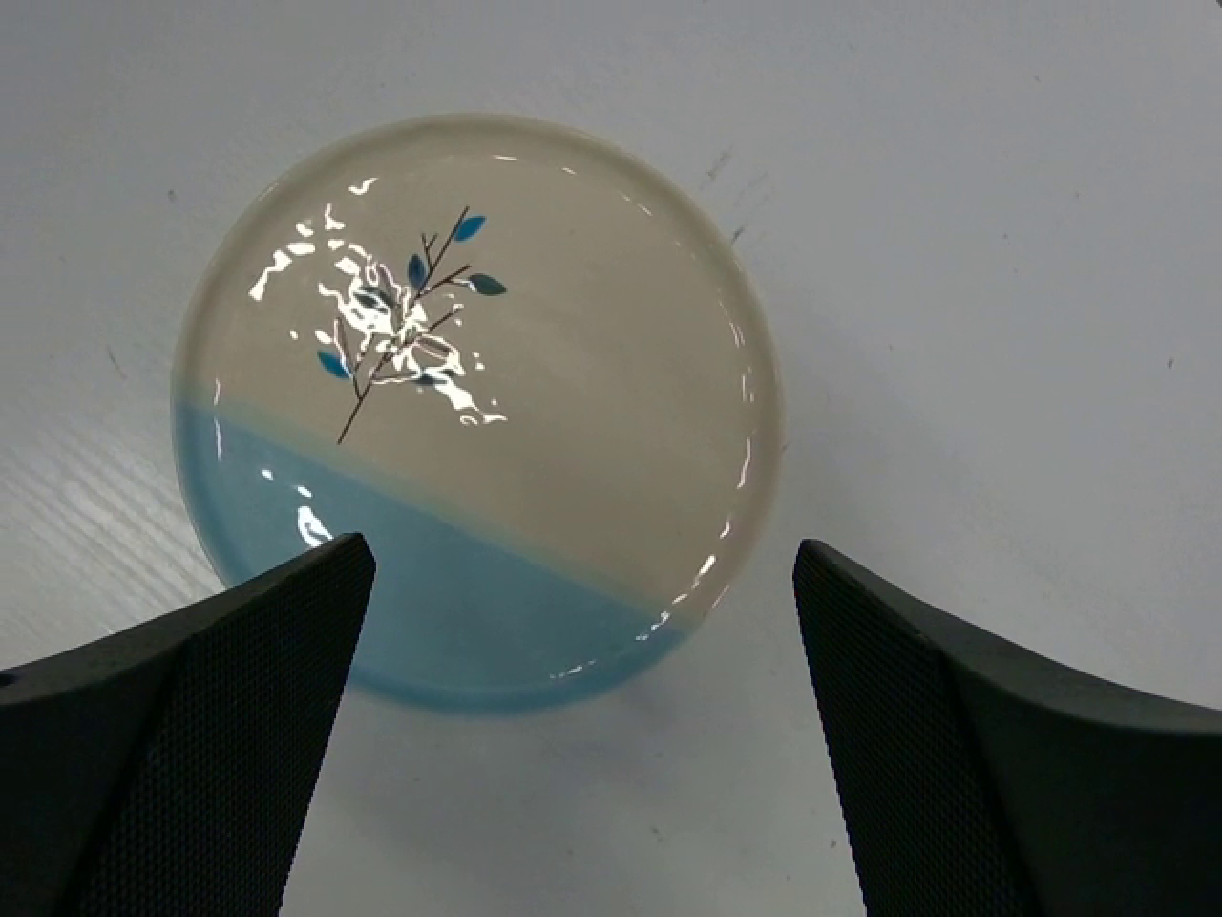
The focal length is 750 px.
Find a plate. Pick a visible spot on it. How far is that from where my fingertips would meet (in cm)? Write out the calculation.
Where the fingertips would meet: at (578, 552), depth ≈ 14.9 cm
Plate: at (472, 344), depth ≈ 26.1 cm
Ahead = object depth − fingertip depth = 26.1 − 14.9 = 11.2 cm
Right of the fingertips ≈ -4.1 cm
Down from the fingertips ≈ -5.9 cm
Total distance = √(ahead² + right² + down²) = √(11.2² + (-4.1)² + (-5.9)²) = 13.3 cm
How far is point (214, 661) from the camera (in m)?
0.092
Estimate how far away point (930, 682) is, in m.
0.087
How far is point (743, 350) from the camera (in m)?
0.287
